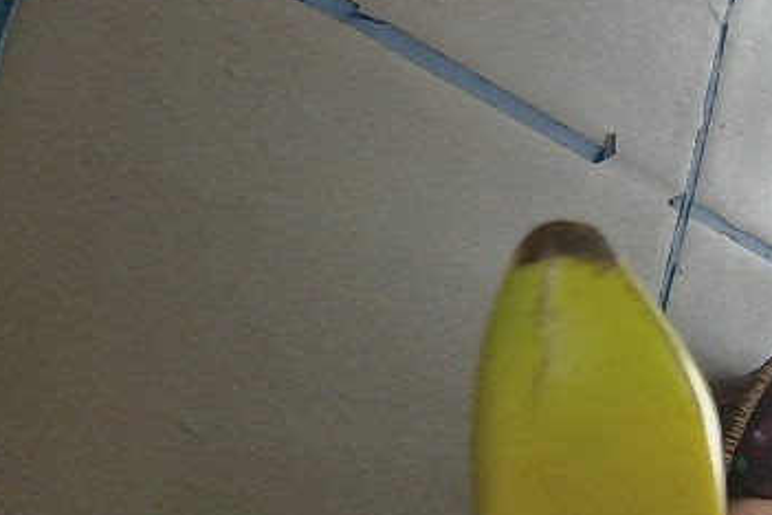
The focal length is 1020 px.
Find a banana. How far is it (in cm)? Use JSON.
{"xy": [599, 485], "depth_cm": 12.5}
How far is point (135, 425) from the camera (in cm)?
34.2
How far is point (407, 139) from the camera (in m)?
0.427
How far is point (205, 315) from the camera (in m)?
0.360
